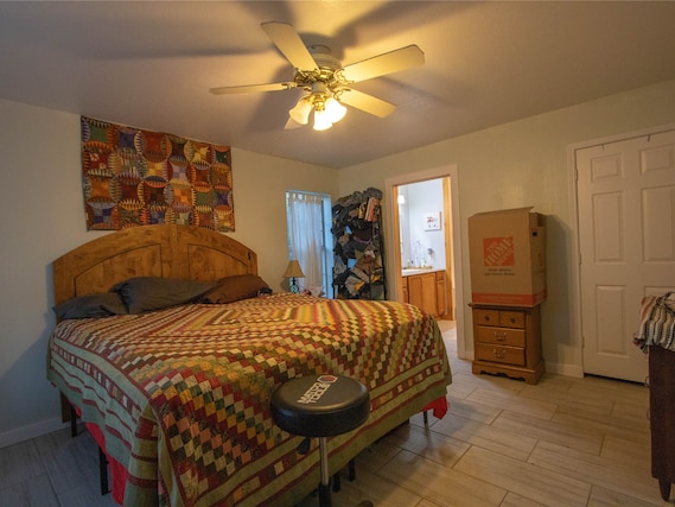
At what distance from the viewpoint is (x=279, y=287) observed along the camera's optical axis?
394 cm

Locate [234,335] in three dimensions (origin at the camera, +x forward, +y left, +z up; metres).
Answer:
(1.62, 0.51, -0.41)

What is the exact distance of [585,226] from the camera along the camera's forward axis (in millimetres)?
2900

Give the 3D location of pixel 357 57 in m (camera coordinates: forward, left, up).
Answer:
(1.97, -0.12, 1.17)

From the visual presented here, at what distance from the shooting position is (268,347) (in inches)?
55.6

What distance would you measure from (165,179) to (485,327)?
3.25 m

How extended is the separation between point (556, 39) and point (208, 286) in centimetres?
304

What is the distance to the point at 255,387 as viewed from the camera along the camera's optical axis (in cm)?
126

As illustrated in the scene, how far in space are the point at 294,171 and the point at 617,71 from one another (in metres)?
3.08

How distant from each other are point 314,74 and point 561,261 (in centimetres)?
271

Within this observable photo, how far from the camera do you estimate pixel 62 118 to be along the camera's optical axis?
8.15 ft

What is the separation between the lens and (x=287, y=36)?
1406 mm

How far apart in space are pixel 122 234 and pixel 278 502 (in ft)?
7.88

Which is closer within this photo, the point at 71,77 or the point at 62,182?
the point at 71,77

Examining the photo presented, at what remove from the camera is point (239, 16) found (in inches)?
62.0

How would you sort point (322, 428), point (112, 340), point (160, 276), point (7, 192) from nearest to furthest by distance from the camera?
point (322, 428), point (112, 340), point (7, 192), point (160, 276)

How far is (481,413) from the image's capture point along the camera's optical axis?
7.81 feet

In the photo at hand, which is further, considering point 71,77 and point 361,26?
point 71,77

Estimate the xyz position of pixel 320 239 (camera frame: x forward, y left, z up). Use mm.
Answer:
(4579, 238, 198)

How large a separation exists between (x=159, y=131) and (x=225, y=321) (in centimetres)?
202

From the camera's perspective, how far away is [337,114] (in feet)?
6.42

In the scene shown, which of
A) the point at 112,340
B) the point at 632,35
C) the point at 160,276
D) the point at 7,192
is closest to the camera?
the point at 112,340

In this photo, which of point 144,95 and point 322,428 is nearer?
point 322,428
